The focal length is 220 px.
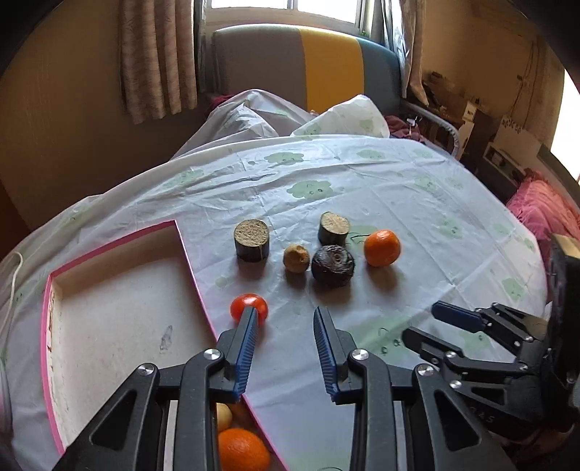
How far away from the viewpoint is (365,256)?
8.61 inches

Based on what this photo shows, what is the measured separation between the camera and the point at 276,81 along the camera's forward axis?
75.3 cm

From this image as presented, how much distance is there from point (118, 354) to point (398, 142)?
0.656 meters

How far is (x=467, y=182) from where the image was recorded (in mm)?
389

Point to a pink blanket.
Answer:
(543, 210)

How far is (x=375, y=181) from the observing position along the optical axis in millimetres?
330

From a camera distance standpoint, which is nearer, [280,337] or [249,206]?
[280,337]

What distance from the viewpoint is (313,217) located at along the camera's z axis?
0.266 metres

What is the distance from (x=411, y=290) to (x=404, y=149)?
39.7cm

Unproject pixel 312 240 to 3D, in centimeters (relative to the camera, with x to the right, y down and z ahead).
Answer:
(3.0, -1.4, 24.4)

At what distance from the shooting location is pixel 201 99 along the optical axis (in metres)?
0.787

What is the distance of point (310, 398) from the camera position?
14.2 centimetres

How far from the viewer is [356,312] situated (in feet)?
0.626

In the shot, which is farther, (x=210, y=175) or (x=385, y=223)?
(x=210, y=175)

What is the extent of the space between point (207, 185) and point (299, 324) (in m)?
0.229

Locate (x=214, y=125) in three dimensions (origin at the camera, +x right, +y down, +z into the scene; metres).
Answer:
(-0.212, -0.383, 0.567)

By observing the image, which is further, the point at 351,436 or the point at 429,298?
the point at 429,298

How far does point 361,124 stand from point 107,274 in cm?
68.5
